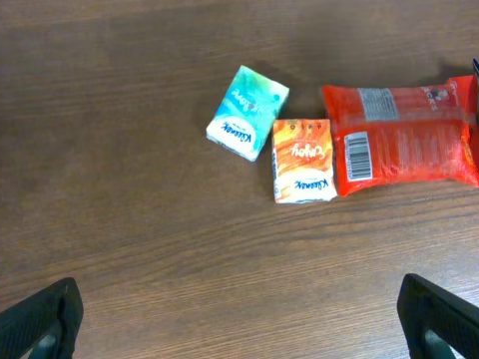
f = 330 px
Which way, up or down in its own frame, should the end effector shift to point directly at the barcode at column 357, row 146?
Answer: down
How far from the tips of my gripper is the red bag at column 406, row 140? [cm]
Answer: 26.0
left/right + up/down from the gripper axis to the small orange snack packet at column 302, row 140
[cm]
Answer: right 5.5, down 2.5
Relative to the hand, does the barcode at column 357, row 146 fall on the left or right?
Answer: right
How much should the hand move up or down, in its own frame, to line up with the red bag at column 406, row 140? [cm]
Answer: down 2.4
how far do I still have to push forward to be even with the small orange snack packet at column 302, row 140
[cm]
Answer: 21.0
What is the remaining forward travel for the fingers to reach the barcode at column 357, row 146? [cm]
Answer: 20.6
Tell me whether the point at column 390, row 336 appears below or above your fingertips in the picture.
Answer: below
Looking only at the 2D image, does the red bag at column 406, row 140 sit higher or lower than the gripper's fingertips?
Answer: higher
